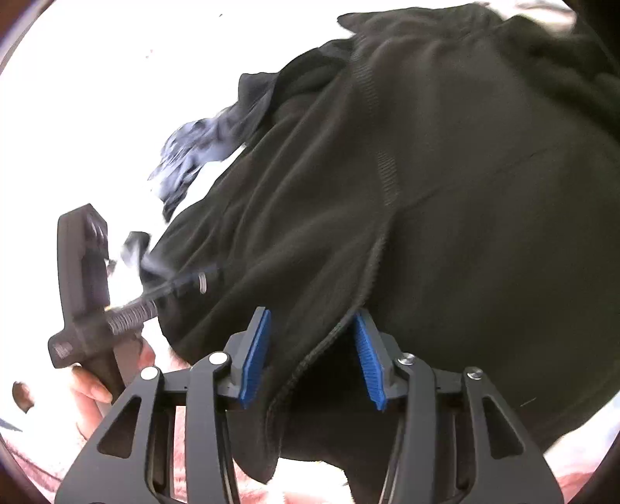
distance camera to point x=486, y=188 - 10.5 centimeters
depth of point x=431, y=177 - 11.7 centimeters
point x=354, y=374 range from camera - 11.2 centimeters
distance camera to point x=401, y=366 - 7.4 centimeters
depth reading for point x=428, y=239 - 11.3 centimeters
